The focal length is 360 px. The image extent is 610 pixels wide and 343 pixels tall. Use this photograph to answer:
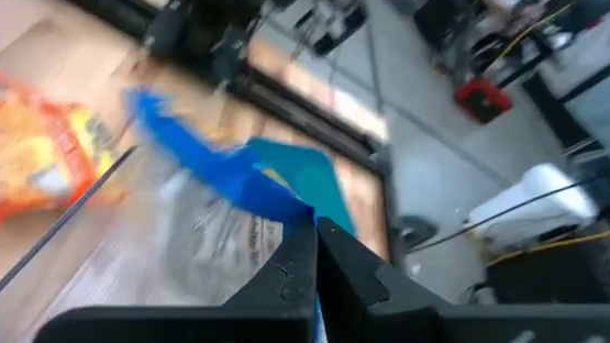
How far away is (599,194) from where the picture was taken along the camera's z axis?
10.066 feet

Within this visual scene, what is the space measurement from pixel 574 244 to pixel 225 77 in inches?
84.47

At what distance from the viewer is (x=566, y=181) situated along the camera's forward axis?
2267 mm

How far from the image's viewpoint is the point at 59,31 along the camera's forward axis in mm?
397

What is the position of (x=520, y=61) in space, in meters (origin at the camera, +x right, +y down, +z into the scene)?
(2.358, -1.211, 4.004)

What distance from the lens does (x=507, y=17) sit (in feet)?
12.997

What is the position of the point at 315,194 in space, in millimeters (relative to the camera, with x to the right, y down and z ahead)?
(13, 29, 456)

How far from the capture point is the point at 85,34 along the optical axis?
41.7 centimetres

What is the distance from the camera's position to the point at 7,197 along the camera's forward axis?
0.234m

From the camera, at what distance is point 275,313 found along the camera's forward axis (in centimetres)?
3.4

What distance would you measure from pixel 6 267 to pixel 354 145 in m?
0.504

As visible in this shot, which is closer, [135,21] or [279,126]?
[135,21]

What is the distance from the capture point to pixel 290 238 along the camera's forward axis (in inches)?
3.48

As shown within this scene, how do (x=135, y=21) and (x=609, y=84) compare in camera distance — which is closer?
(x=135, y=21)

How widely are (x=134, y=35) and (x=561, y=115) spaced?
5.317 meters

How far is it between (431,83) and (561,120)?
2.046 metres

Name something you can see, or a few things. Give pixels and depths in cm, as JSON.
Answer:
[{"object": "orange packet", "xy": [19, 144], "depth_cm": 25.1}]

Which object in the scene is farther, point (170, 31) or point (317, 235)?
point (170, 31)
